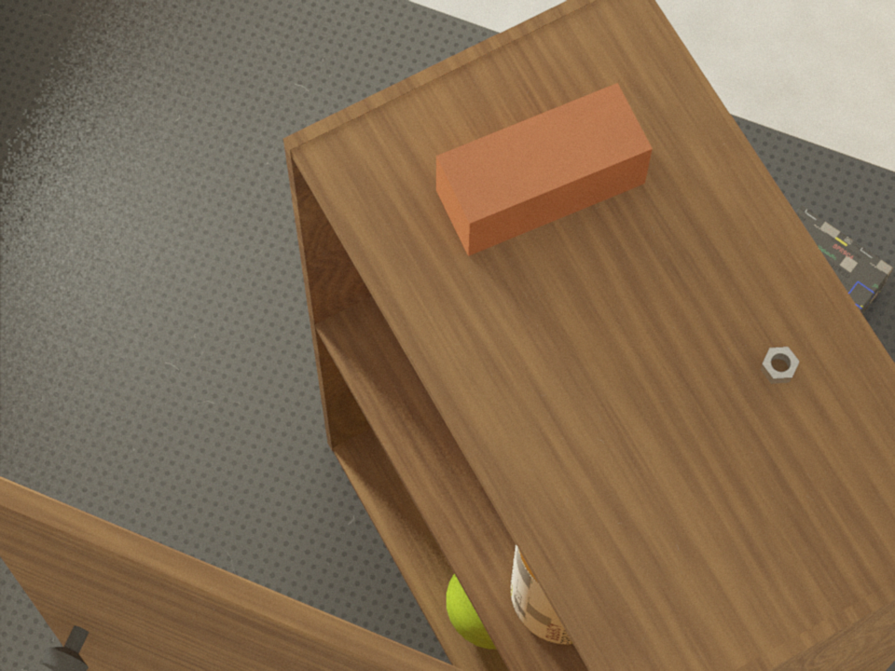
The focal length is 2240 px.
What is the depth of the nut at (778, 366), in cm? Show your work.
Real span: about 2.0 cm
Edges: (771, 383), (787, 347)
Span in pixels = sqrt((787 - 771)^2 + (383 - 347)^2) = 39 px
Depth = focal length * real span / span in pixels = 2240 * 2.0 / 39 = 114.9 cm
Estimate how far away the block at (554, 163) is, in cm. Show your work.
Real span: about 10.6 cm
Edges: (446, 208), (641, 128)
Span in pixels = sqrt((641 - 446)^2 + (208 - 128)^2) = 211 px
Depth = focal length * real span / span in pixels = 2240 * 10.6 / 211 = 112.5 cm
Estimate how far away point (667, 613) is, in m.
1.081
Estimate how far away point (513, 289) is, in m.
1.140
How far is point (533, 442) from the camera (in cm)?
111.1
